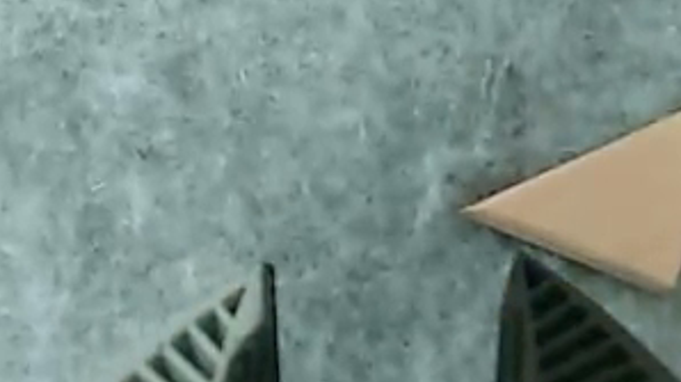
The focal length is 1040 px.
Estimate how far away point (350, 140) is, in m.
0.157
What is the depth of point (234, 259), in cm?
15.2
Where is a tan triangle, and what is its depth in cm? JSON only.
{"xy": [622, 200], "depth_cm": 15.4}
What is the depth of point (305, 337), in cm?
15.2
